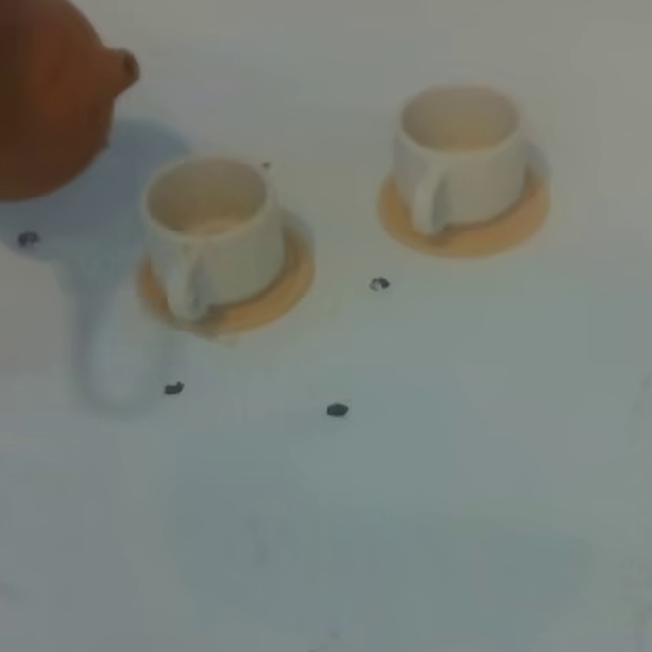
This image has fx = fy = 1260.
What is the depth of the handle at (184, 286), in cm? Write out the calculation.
Physical size ≈ 2.7 cm
Endpoints: (182, 257), (187, 322)
Size in pixels = √((187 - 182)² + (322 - 257)²) = 65 px
Depth = focal length · physical size / size in pixels = 1260 · 2.7 / 65 = 52.3 cm
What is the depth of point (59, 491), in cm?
46.7
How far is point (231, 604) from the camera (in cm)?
42.7
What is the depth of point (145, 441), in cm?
48.1
